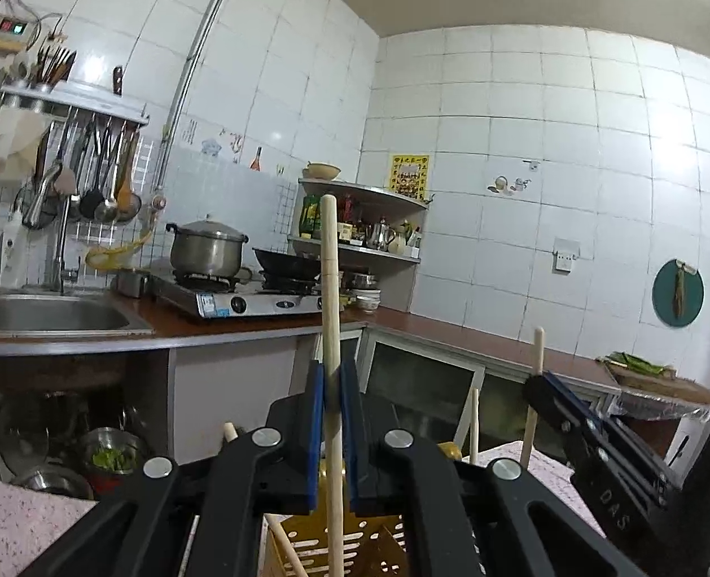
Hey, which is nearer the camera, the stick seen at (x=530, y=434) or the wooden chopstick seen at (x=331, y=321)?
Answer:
wooden chopstick
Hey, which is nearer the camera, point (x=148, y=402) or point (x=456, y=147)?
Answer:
point (x=148, y=402)
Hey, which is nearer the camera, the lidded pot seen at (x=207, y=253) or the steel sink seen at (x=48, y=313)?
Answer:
steel sink
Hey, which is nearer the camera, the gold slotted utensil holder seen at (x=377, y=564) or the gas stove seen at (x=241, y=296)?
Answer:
gold slotted utensil holder
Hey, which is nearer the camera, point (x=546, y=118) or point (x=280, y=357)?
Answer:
point (x=280, y=357)
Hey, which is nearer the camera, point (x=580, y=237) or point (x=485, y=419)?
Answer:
point (x=485, y=419)
